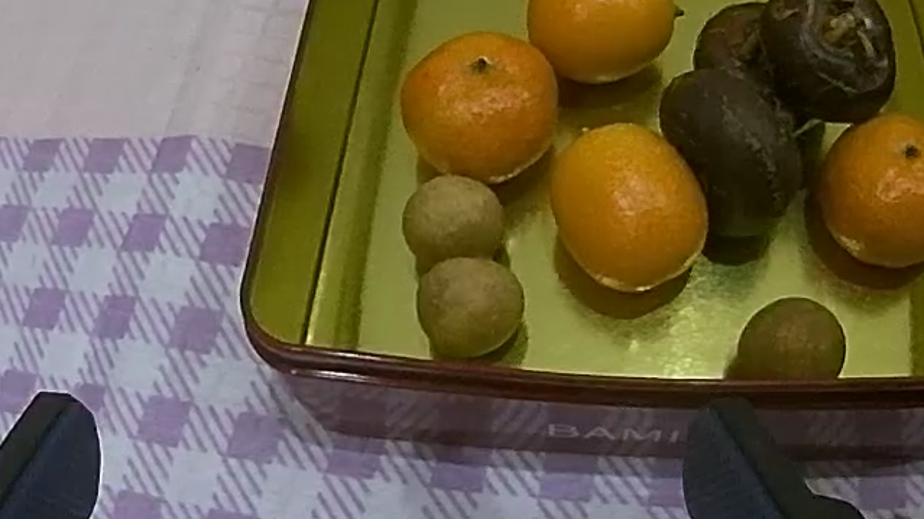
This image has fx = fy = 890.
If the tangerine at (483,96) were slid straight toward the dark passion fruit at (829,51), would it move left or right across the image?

right

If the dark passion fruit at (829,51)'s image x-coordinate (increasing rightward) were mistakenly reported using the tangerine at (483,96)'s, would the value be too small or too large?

too small

